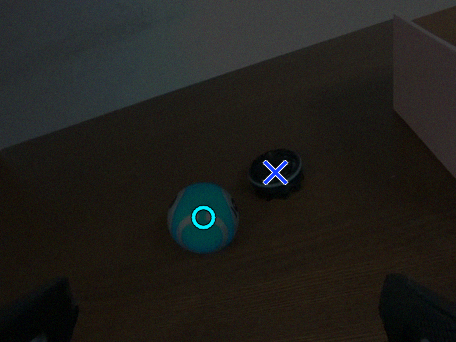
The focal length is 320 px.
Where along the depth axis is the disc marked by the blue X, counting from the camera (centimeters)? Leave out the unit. 30.4
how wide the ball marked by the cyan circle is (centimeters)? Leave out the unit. 5.8
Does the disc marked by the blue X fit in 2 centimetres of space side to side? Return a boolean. False
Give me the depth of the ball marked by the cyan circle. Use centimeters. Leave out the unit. 25.0
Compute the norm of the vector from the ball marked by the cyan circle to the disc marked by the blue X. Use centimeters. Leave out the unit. 9.0
